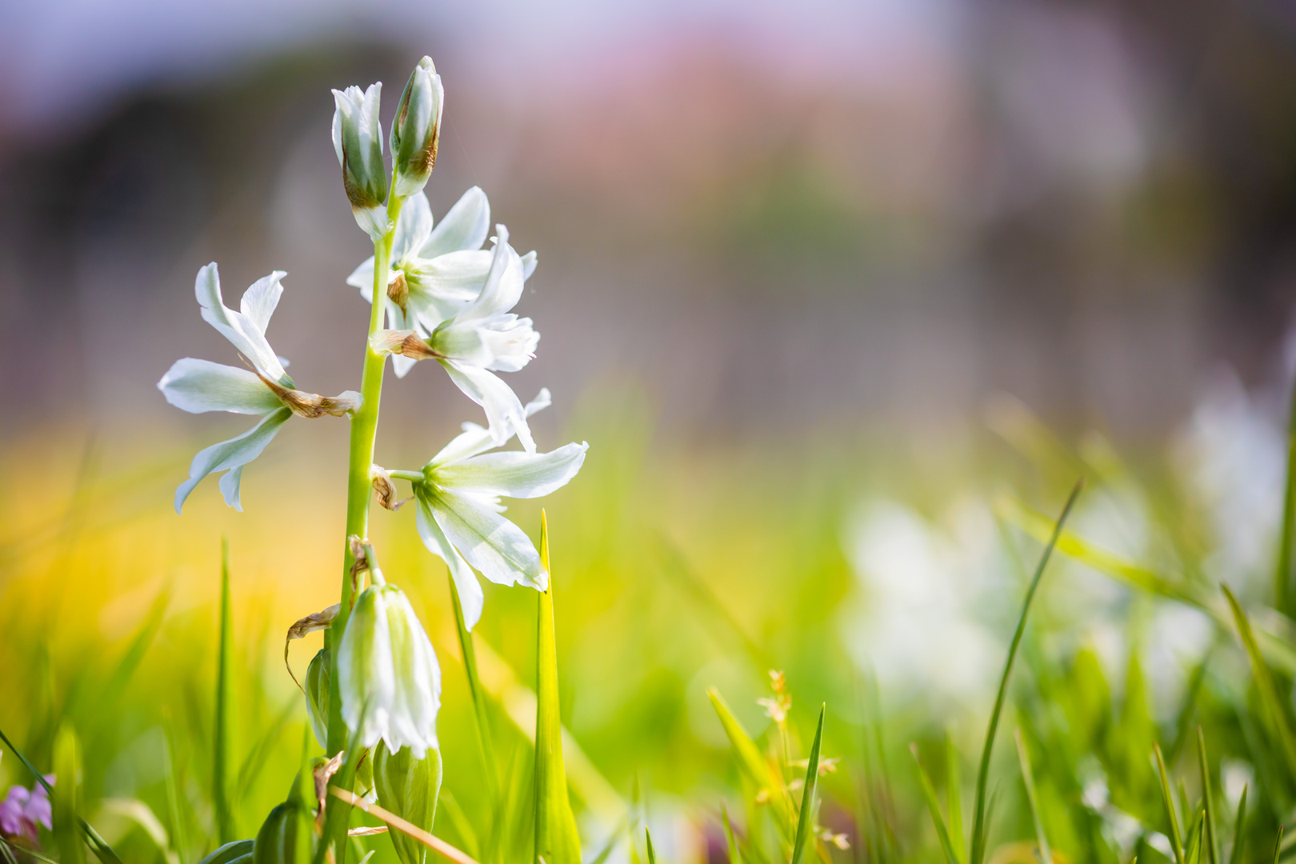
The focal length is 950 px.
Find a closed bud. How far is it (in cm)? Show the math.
Pixel: (388, 673)
Opposite edges: (372, 564), (398, 748)
Size in pixels = √((398 - 372)² + (748 - 564)²) = 186 px
Real size ≈ 2.6 cm
Depth = focal length × real size / size in pixels = 950 × 2.6 / 186 = 13.3 cm
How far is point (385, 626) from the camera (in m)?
0.135
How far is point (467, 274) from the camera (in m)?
0.162
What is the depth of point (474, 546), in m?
0.156
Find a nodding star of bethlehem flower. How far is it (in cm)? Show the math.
Pixel: (242, 382)
Opposite edges: (236, 510), (259, 278)
Size in pixels = √((259 - 236)² + (510 - 278)²) = 233 px
Real size ≈ 3.6 cm
Depth = focal length × real size / size in pixels = 950 × 3.6 / 233 = 14.7 cm
